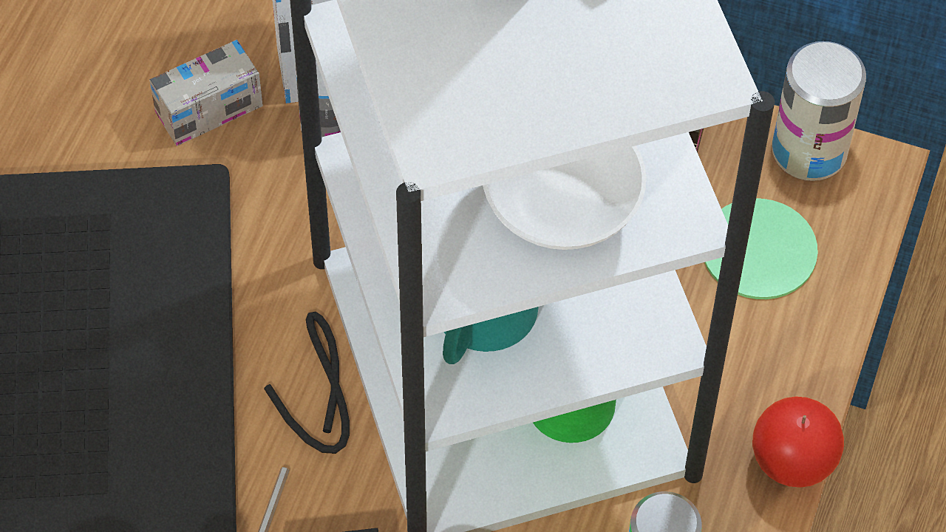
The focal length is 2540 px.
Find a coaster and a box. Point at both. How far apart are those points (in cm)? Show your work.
Coaster: pixel (774, 252), depth ≈ 215.5 cm
Box: pixel (206, 92), depth ≈ 217.7 cm
Difference in the image plane ≈ 50.3 cm
Depth difference = 217.7 − 215.5 = 2.2 cm
Straight-line distance = √(difference in the image plane² + depth difference²) = √(50.3² + 2.2²) = 50.3 cm
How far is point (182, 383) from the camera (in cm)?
207.7
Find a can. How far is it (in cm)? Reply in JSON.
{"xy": [818, 110], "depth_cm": 210.2}
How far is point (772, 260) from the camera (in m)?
2.151
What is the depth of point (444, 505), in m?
2.021
